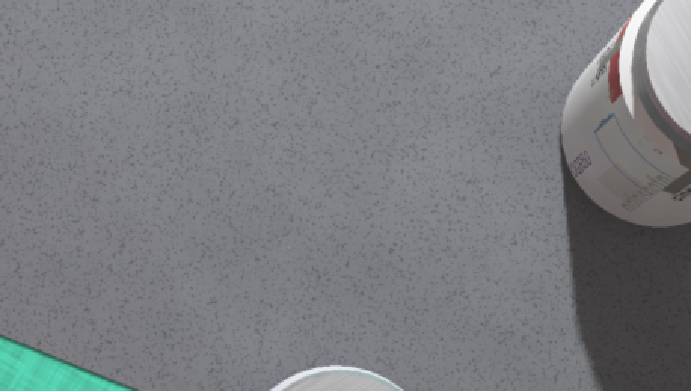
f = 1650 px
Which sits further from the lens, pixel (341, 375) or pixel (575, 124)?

Seen from the camera, of pixel (575, 124) and pixel (341, 375) the further one is pixel (575, 124).

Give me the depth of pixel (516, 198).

The depth at pixel (516, 198) is 77.5cm.

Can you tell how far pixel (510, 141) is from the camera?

Relative to the camera, pixel (510, 141) sits at a depth of 78.1cm.

